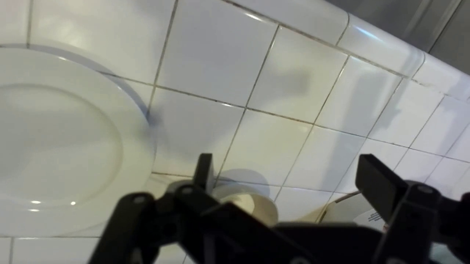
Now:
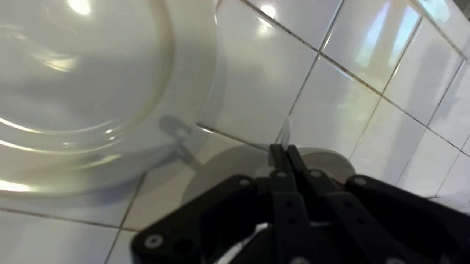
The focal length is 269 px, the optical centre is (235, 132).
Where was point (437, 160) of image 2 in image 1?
[382, 159]
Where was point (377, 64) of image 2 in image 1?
[305, 103]
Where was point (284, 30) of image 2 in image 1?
[211, 101]
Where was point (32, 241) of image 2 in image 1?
[58, 252]
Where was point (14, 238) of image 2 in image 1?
[47, 251]
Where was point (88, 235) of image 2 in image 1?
[92, 245]
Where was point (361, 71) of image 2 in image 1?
[289, 111]
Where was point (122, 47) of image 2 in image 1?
[85, 143]
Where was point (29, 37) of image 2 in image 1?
[24, 151]
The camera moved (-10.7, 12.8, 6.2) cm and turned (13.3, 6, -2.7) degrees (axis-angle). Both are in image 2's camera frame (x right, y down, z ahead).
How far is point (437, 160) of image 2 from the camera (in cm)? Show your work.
Match in image 1: (382, 159)
Lens distortion: small
With the camera's turn undone = (382, 159) rotated by (-13.3, -6, 2.7) degrees = (351, 228)
Disparity in x = 351 - 437 = -86 px
Pixels from centre = 351 - 235 = 116 px
Depth = (focal length · move right - pixels from centre · move ahead) / disparity = (269 · (-10.7) - 116 · 6.2) / (-86) = (-2878.3 - 719.2) / (-86) = -3597.5 / (-86) = 41.8 cm
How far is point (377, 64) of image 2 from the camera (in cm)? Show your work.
Match in image 1: (305, 103)
Lens distortion: small
With the camera's turn undone = (305, 103) rotated by (-13.3, -6, 2.7) degrees = (275, 168)
Disparity in y = 168 - 64 = 104 px
Pixels from centre = 168 - 132 = 36 px
Depth = (focal length · move down - pixels from centre · move ahead) / disparity = (269 · 12.8 - 36 · 6.2) / 104 = (3443.2 - 223.2) / 104 = 3220 / 104 = 31.0 cm
